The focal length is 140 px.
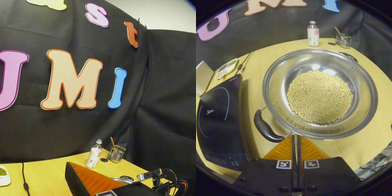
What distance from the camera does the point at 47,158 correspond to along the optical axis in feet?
2.014

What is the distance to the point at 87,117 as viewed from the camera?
2.449 feet

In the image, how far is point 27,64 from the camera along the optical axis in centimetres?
46.6

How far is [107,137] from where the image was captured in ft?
3.016

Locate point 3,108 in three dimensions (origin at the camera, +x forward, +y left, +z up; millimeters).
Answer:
(423, 361, -46)

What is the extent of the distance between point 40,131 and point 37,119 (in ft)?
0.229

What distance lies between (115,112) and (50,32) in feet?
2.267

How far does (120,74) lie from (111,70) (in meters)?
0.096

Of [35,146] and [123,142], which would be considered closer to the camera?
[35,146]

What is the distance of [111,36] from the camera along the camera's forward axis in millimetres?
821

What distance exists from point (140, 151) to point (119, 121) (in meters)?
0.460

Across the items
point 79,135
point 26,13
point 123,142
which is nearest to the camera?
point 26,13

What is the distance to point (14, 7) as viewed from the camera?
1.292ft

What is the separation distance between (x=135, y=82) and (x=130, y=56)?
0.224 meters

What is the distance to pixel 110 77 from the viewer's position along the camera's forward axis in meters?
0.836

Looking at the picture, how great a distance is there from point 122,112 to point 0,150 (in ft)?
2.722

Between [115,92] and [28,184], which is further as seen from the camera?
[115,92]

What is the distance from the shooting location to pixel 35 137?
1.778ft

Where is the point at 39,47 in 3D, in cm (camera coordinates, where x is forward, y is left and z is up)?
(49.3, 22.4, 24.5)

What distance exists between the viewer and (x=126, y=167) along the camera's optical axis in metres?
0.703

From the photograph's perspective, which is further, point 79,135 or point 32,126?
point 79,135

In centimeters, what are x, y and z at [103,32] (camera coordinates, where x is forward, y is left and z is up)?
(77.0, -8.4, 45.4)

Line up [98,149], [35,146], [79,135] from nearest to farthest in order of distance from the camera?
[35,146]
[98,149]
[79,135]
